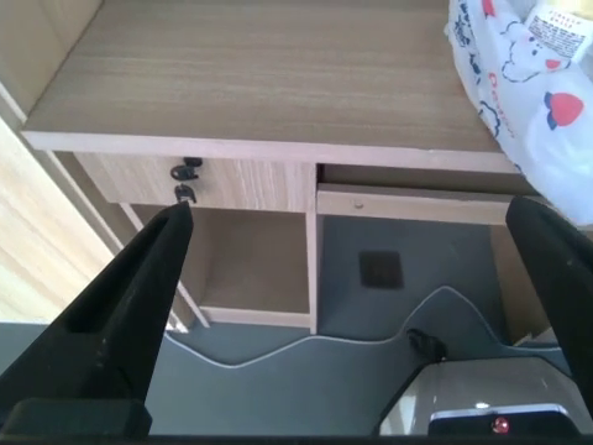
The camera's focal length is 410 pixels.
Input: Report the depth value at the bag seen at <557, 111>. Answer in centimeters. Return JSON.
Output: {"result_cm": 31.8}
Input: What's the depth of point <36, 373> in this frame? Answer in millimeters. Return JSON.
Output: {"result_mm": 75}
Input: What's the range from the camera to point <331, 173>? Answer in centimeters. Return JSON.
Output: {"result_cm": 51.5}
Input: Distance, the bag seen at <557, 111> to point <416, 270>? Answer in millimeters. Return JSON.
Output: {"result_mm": 824}
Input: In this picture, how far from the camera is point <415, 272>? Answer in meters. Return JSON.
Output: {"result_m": 1.097}
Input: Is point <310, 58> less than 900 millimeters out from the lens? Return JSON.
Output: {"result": true}
